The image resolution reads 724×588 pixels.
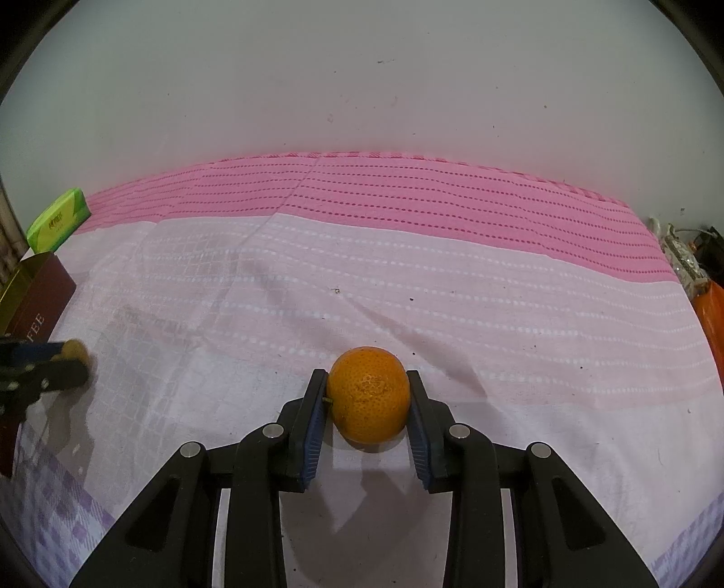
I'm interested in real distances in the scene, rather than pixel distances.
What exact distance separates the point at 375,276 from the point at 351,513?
0.433 feet

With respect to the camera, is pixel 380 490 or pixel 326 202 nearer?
pixel 380 490

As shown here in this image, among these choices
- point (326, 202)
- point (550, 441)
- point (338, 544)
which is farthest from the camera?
point (326, 202)

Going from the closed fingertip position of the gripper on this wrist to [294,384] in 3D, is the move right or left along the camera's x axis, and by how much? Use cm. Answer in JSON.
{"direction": "left", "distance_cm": 3.3}

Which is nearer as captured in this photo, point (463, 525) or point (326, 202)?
point (463, 525)

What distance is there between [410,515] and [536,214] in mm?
275

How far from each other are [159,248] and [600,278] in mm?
393

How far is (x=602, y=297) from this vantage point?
0.164 meters

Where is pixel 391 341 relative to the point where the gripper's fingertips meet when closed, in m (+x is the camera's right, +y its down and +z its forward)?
(0.014, -0.018, 0.013)

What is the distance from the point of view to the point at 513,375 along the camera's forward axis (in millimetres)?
128

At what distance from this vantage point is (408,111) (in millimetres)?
259

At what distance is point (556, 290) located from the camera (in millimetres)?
168

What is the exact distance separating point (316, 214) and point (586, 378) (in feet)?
0.751

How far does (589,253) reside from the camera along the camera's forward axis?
0.654 ft

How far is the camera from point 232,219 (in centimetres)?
21.5

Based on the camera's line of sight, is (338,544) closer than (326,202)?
Yes

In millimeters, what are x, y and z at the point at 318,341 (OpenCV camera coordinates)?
(-22, 19, 140)

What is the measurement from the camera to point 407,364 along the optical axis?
0.439 feet

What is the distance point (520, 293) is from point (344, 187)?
180mm

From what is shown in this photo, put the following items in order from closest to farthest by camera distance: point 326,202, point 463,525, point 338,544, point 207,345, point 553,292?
point 463,525 → point 338,544 → point 207,345 → point 553,292 → point 326,202

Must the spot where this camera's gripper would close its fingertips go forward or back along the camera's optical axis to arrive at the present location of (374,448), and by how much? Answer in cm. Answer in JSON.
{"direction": "back", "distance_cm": 2.1}

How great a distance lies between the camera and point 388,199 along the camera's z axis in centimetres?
23.3

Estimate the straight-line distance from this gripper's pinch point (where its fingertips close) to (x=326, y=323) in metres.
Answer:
0.038

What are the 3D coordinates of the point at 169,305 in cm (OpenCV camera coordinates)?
(-13.2, 0.1, 15.8)

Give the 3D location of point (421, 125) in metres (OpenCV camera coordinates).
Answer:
(0.068, -0.208, 0.269)

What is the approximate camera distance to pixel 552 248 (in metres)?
0.200

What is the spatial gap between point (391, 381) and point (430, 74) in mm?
313
